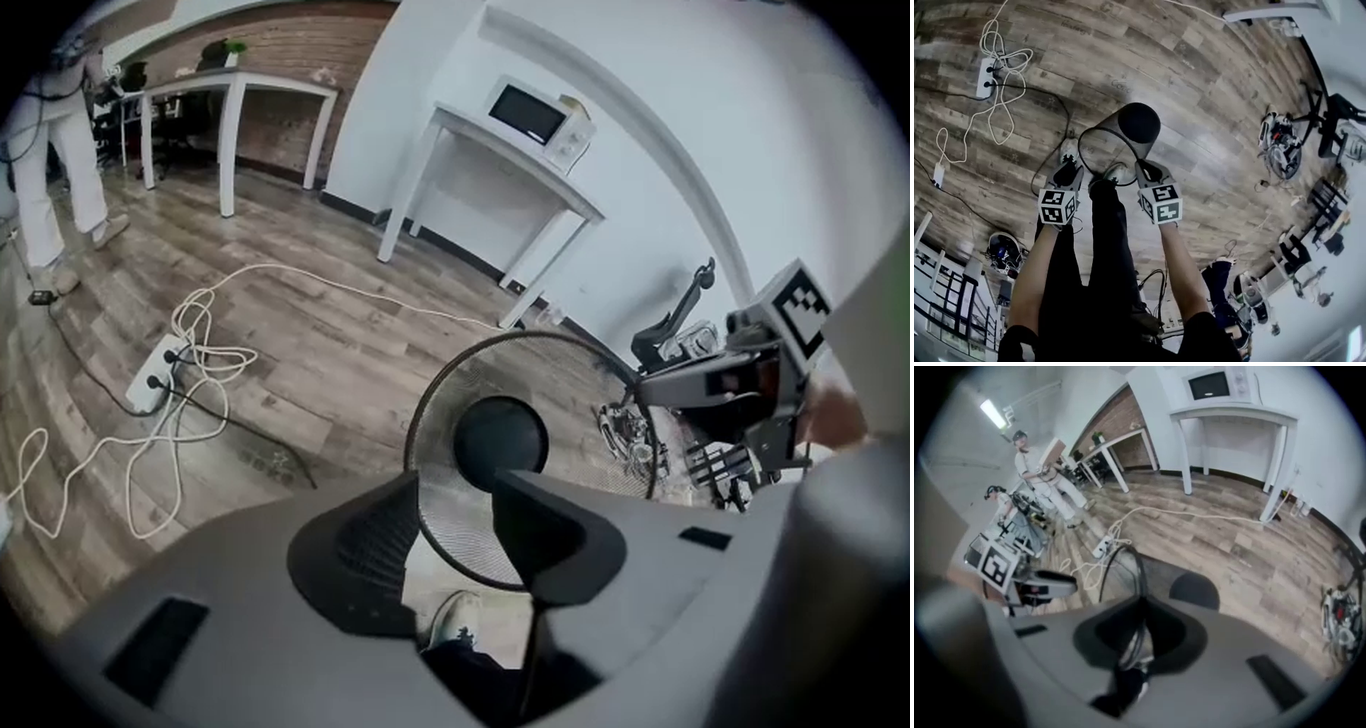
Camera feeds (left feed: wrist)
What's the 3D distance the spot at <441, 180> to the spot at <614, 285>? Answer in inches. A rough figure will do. 56in
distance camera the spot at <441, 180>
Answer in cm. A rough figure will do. 115cm
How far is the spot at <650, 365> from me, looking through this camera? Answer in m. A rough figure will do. 1.26m
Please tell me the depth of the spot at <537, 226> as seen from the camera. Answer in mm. 1262mm
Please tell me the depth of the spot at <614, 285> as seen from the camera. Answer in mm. 1413mm
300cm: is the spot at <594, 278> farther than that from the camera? no
